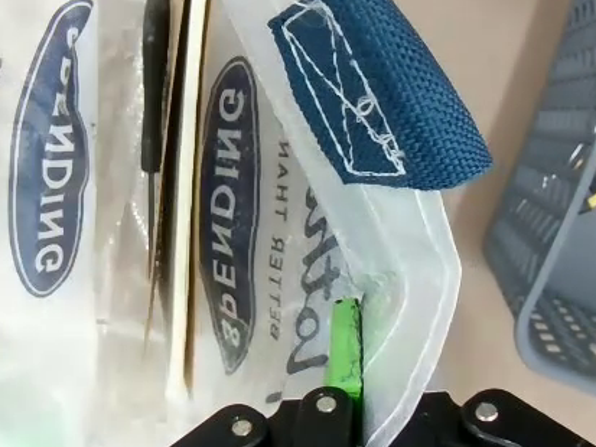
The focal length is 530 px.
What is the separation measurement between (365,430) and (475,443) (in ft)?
0.076

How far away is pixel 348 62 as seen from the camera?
0.105 meters

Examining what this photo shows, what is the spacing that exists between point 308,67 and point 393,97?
0.024 meters

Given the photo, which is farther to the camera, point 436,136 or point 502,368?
point 502,368

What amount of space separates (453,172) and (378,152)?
0.017m

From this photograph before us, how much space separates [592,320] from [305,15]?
0.278m

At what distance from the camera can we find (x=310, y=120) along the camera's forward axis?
118mm

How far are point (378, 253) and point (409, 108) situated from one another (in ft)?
0.124

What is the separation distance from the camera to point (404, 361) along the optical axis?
0.352 feet

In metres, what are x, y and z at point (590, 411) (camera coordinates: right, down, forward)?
(0.219, 0.138, 0.332)

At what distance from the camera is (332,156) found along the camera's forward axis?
0.116 m

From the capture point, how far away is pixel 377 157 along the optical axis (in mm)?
107

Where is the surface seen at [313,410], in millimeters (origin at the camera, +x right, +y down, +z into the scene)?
(4, 38, 102)

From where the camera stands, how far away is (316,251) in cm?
14.2

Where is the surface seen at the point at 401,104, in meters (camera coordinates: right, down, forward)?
(0.020, -0.023, 0.098)

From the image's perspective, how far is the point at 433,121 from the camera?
0.316 ft

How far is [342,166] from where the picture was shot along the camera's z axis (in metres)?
0.116

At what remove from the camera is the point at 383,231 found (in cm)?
11.9
